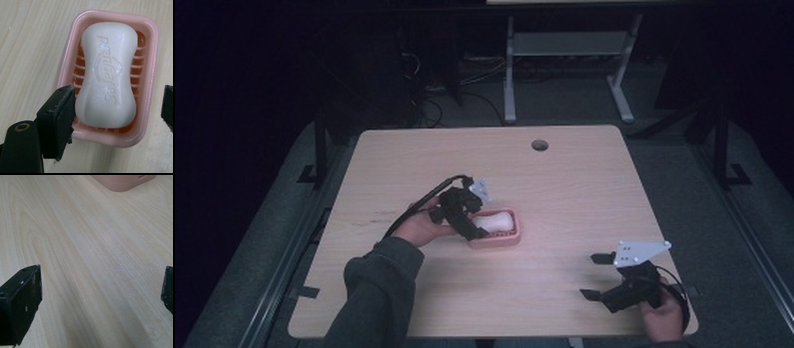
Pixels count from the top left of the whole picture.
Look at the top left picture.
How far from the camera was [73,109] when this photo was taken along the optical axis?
9.6 centimetres

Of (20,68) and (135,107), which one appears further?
(20,68)

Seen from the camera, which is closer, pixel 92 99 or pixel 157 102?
pixel 92 99

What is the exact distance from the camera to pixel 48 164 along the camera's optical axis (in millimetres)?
166

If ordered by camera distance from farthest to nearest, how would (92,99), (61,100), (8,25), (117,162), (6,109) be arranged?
1. (8,25)
2. (6,109)
3. (117,162)
4. (92,99)
5. (61,100)

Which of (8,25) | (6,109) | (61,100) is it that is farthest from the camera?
(8,25)

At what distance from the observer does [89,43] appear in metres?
0.134

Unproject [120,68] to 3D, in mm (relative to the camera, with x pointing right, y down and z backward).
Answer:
(28, -14, -123)

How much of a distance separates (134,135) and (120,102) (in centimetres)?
3.3

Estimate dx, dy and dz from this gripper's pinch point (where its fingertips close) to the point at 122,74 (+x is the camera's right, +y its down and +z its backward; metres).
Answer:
(0.006, -0.017, -0.011)

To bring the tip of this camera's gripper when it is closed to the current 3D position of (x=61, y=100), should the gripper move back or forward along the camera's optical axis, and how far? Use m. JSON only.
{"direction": "back", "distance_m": 0.030}

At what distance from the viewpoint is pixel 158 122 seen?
6.04 inches

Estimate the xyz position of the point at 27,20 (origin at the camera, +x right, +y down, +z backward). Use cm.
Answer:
(-7.2, -8.2, -20.3)

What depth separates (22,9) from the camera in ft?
0.678

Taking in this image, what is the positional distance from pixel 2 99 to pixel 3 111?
14 millimetres

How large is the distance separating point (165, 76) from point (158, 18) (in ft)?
0.228

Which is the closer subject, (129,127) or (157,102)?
(129,127)

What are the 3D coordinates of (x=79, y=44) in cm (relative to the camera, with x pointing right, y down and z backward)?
(-0.6, -4.2, -15.8)

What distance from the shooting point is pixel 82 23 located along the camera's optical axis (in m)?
0.158

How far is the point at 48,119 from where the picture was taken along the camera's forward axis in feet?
0.231

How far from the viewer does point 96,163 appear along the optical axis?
158mm

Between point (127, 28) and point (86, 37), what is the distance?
36 mm

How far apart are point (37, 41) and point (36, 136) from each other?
0.155 m

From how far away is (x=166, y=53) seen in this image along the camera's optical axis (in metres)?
0.164

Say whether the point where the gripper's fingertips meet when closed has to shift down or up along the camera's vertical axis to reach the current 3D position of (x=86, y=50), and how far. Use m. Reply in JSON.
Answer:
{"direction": "up", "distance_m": 0.039}

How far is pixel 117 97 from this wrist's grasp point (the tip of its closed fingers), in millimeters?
8

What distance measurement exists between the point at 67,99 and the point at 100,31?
74 millimetres
